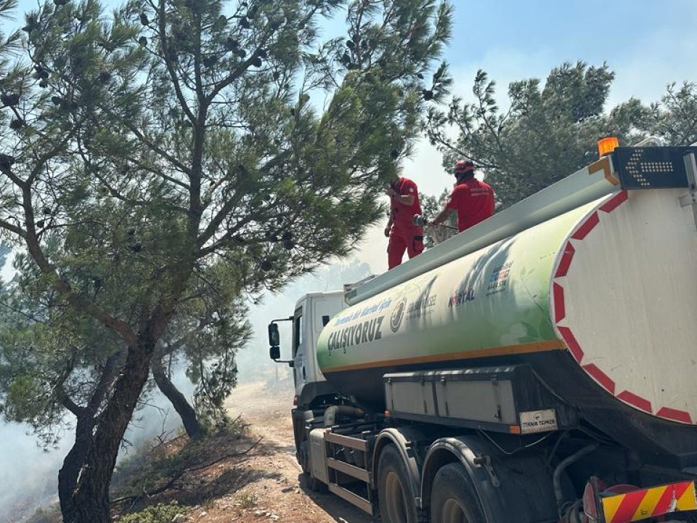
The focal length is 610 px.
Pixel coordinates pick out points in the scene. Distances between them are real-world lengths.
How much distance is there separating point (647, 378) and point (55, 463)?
46.2 metres

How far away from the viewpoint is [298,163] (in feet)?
25.5

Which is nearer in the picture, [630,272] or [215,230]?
[630,272]

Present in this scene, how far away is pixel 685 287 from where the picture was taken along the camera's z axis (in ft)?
12.4

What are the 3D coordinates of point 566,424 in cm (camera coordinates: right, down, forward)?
(143, 107, 399)

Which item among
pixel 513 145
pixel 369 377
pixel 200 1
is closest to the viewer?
pixel 369 377

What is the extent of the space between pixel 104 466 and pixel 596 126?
476 inches

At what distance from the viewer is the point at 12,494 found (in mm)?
37899

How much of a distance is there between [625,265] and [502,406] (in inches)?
48.4

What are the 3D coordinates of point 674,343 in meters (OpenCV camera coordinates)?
(2.01, 0.51, 3.73)

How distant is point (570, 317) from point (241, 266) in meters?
5.54

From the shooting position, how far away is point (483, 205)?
7.10 m

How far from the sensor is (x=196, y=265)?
26.5ft

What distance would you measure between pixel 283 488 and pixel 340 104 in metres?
6.73

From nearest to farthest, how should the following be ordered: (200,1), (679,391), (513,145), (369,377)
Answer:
1. (679,391)
2. (369,377)
3. (200,1)
4. (513,145)

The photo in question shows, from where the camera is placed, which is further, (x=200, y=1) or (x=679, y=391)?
(x=200, y=1)

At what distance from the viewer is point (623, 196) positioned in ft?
12.6

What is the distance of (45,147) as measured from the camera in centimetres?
760

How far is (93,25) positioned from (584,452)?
6993mm

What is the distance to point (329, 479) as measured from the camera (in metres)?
8.29

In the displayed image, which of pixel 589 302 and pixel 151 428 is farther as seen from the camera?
pixel 151 428

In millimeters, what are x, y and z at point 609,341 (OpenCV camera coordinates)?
(1587, 483, 3691)

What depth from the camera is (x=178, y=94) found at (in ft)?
30.3
